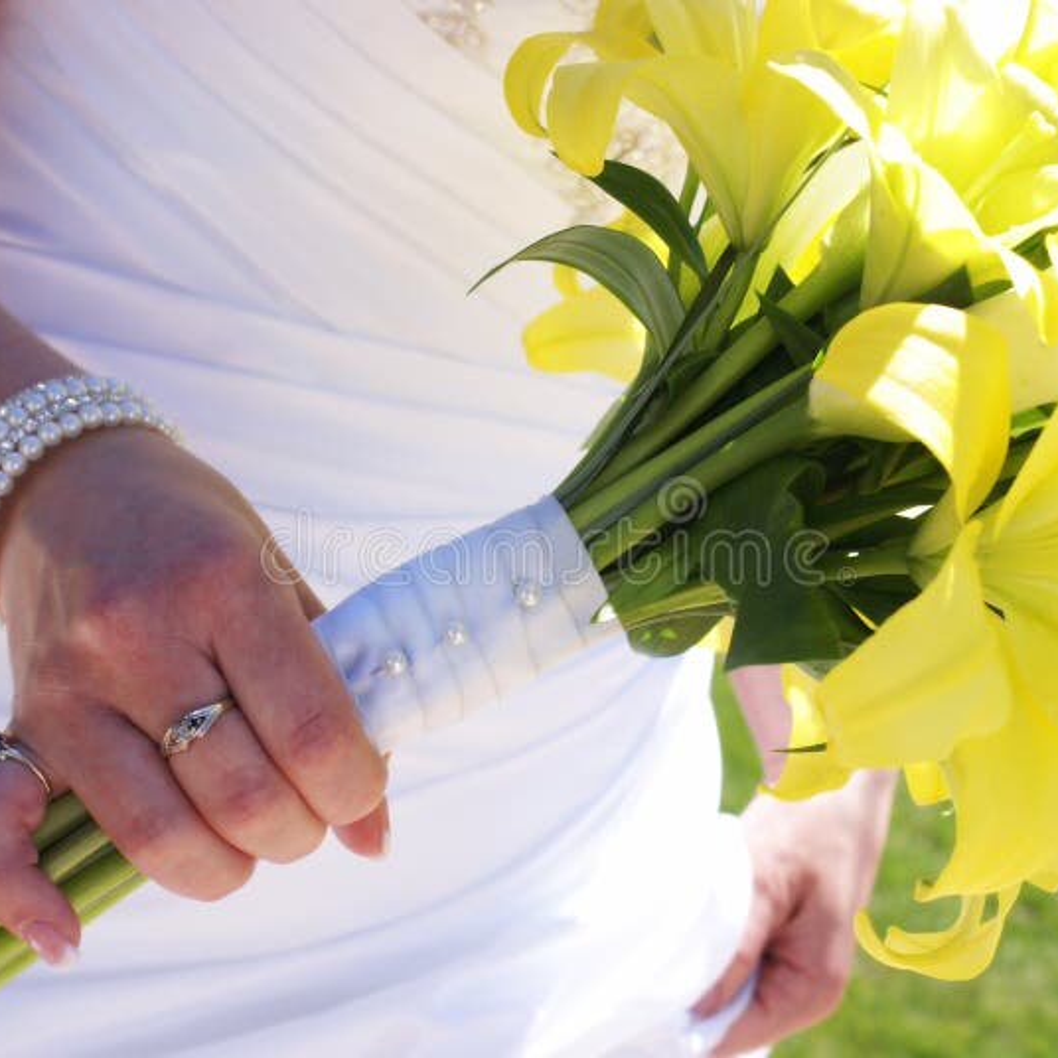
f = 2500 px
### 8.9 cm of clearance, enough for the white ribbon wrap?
yes

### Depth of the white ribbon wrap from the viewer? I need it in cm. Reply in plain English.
The camera is separated from the white ribbon wrap by 59.7 cm.

